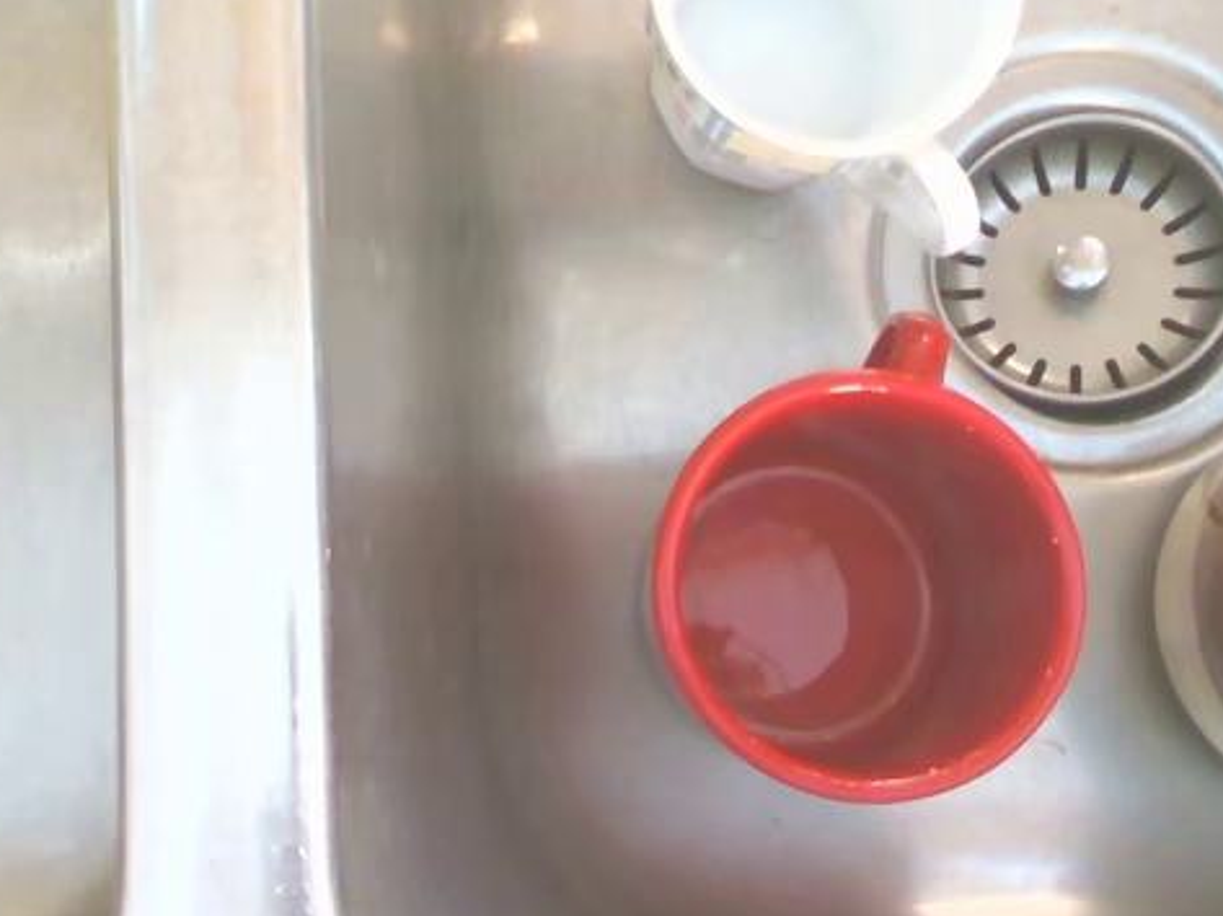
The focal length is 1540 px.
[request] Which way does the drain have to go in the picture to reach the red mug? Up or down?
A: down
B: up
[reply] A: down
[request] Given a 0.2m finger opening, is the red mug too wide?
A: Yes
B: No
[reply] B: No
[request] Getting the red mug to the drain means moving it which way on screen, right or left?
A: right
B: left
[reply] A: right
